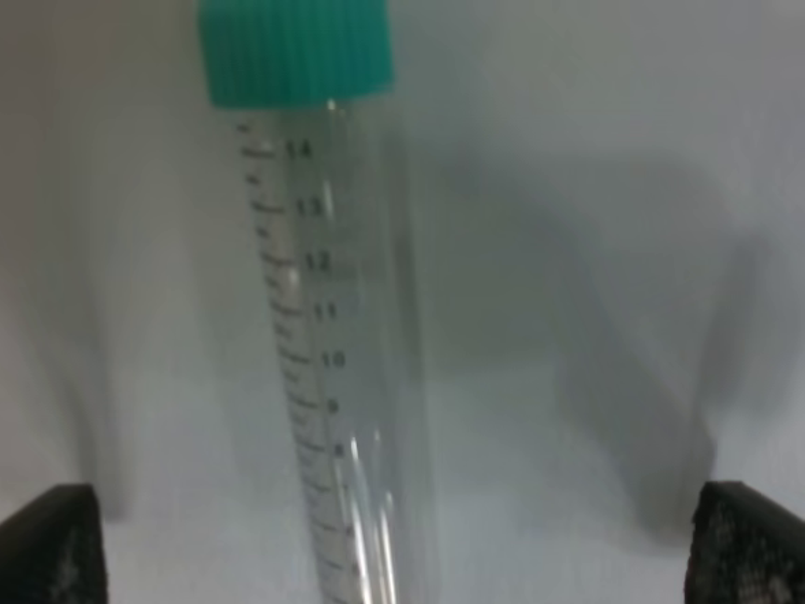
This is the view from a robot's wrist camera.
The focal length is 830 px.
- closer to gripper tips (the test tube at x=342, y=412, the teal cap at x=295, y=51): the test tube
